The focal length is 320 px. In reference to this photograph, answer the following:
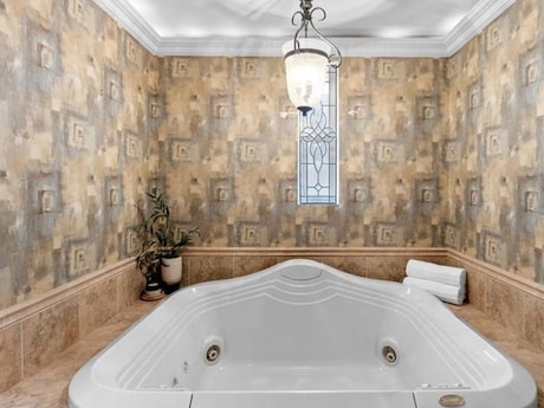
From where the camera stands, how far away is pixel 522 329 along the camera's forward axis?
1523mm

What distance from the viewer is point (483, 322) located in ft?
5.72

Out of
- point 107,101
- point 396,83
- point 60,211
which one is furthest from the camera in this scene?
point 396,83

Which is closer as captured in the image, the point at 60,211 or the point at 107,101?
the point at 60,211

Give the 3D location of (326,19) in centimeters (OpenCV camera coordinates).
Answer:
(37, -122, 211)

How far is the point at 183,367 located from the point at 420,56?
8.69ft

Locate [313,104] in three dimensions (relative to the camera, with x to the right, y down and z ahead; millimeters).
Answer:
(225, -521, 1682)

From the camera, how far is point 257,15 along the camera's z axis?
209 cm

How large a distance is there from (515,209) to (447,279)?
0.64 m

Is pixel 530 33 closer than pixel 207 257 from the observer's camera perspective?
Yes

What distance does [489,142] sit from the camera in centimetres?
184

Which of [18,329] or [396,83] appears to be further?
[396,83]

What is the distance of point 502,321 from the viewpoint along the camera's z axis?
168 centimetres

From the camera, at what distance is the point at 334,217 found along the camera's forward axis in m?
2.46

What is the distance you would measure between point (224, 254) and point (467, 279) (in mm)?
1706

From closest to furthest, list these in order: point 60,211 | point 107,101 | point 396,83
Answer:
point 60,211, point 107,101, point 396,83

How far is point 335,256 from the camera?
244cm

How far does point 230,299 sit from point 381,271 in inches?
45.0

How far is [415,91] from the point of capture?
7.85ft

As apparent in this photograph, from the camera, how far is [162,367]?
164 cm

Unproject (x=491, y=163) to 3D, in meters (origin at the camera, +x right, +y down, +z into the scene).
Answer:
(1.30, -0.24, 1.82)

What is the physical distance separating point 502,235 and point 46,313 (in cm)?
229

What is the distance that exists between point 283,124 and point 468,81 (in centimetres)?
130
